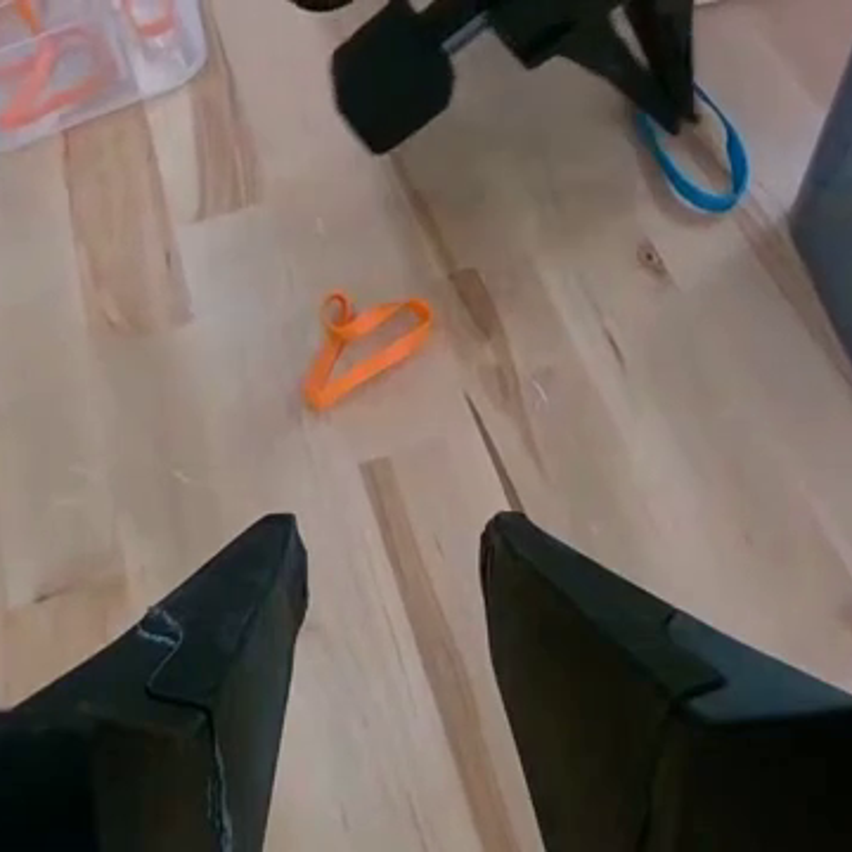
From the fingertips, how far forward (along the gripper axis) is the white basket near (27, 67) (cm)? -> 26.7
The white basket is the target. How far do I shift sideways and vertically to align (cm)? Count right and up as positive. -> -14.3, 8.2
